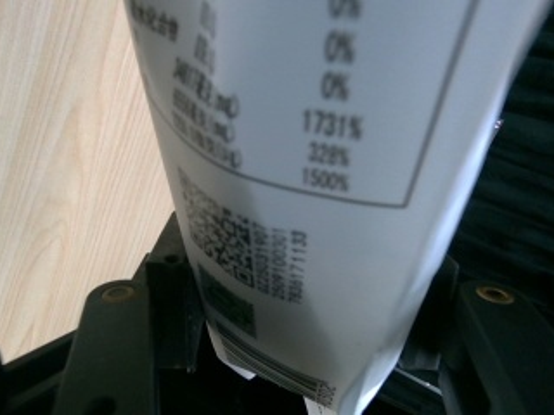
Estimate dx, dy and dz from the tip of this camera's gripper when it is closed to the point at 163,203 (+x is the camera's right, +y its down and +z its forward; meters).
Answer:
(-0.113, -0.011, 0.254)

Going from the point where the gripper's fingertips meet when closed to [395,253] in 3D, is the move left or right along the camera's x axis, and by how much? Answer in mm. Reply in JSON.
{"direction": "right", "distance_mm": 18}

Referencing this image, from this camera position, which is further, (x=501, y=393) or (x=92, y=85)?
(x=92, y=85)

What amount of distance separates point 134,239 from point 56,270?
0.09m

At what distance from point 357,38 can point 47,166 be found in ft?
0.70

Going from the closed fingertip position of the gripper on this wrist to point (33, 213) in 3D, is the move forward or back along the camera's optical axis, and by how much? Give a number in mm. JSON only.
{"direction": "forward", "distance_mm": 96}

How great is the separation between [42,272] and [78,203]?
0.05 meters

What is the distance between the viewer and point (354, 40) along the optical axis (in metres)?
0.04

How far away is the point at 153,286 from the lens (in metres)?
0.08

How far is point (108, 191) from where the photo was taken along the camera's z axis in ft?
0.88

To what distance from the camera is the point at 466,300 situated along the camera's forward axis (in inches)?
2.86

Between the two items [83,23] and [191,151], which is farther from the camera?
[83,23]

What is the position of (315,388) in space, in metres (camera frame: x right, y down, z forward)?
(0.009, 0.041, 0.086)

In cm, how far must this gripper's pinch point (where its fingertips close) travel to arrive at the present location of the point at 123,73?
17.9

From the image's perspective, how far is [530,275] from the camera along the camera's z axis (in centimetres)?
173.0

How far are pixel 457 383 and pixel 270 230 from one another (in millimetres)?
48

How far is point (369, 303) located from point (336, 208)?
0.073 feet

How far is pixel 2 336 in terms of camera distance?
0.23m

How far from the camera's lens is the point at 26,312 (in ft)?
0.79

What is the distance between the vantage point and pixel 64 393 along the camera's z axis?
0.05m

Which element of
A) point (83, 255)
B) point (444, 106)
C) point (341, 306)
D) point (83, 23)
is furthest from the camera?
point (83, 255)

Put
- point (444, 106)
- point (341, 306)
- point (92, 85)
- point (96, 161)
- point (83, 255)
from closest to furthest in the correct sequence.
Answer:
point (444, 106)
point (341, 306)
point (92, 85)
point (96, 161)
point (83, 255)

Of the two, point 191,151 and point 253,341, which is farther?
point 253,341

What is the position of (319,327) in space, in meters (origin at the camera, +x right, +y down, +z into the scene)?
(0.008, 0.023, 0.074)

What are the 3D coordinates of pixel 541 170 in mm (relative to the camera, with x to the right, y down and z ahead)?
(1101, -156, 1653)

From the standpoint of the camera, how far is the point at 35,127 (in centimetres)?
18.5

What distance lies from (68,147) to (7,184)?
4.1 cm
